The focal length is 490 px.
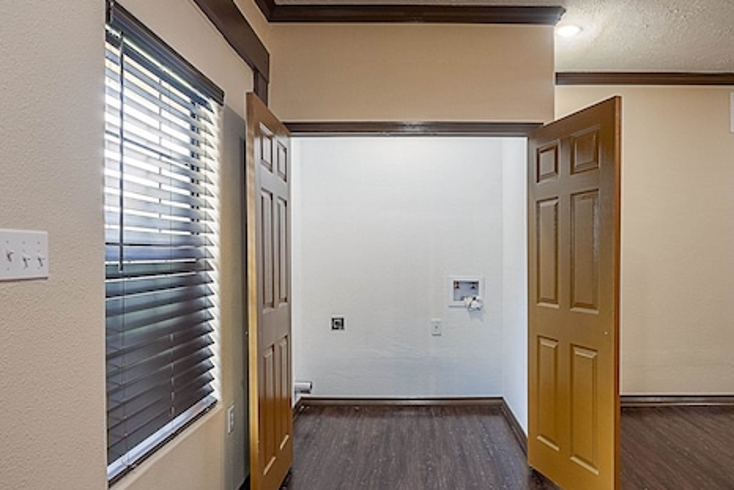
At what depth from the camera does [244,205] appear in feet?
8.19

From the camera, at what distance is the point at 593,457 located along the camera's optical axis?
87.5 inches

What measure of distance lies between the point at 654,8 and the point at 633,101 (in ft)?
3.85

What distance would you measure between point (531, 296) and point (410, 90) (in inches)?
54.1

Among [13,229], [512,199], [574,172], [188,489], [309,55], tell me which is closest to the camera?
[13,229]

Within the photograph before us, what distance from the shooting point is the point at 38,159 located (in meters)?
1.18

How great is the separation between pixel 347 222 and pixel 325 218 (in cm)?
19

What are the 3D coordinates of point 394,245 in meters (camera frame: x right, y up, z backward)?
(0.24, 0.00, -4.03)

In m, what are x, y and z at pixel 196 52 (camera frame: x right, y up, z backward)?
(-0.64, 0.73, -1.97)

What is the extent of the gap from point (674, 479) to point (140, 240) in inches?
112

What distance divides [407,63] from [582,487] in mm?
2431

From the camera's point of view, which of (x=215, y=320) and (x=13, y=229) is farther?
(x=215, y=320)

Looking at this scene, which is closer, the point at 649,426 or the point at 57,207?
the point at 57,207

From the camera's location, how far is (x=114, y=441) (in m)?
1.47

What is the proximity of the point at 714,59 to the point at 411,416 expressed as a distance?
3.43 m

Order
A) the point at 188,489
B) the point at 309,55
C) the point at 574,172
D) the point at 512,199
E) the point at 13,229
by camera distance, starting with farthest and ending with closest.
the point at 512,199, the point at 309,55, the point at 574,172, the point at 188,489, the point at 13,229

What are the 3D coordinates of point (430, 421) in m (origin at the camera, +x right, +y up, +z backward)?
(0.48, -1.32, -3.56)

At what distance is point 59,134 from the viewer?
1.24 meters

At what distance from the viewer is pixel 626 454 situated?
9.22 feet

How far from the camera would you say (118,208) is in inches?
60.4

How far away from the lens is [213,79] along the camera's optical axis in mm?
2133

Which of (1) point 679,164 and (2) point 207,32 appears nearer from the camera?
(2) point 207,32

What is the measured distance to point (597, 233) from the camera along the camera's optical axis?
2.22m
